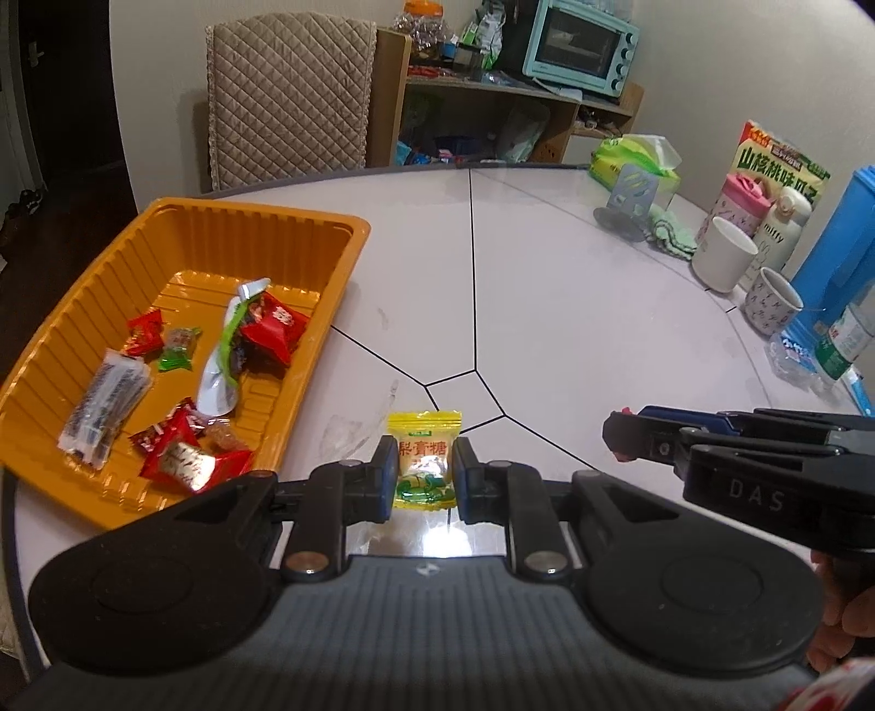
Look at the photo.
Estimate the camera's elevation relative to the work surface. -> 24.3 centimetres
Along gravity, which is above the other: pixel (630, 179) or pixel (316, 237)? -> pixel (630, 179)
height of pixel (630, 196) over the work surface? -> 5.9 centimetres
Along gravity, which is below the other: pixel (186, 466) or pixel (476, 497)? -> pixel (186, 466)
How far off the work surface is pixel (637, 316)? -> 0.0 centimetres
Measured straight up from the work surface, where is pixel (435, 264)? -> 0.0 centimetres
